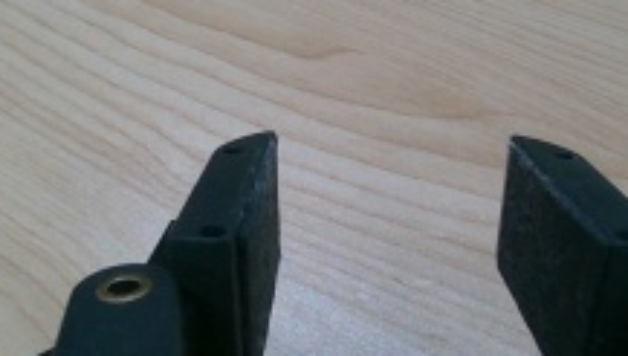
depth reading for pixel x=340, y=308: 14.3 centimeters
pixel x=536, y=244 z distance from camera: 9.0 centimeters
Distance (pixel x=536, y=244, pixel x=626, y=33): 16.3 centimeters
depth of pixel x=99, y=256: 15.0 centimeters
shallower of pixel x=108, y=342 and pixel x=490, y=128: pixel x=108, y=342
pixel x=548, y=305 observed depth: 8.7 centimeters
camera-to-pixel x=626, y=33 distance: 21.8 centimeters
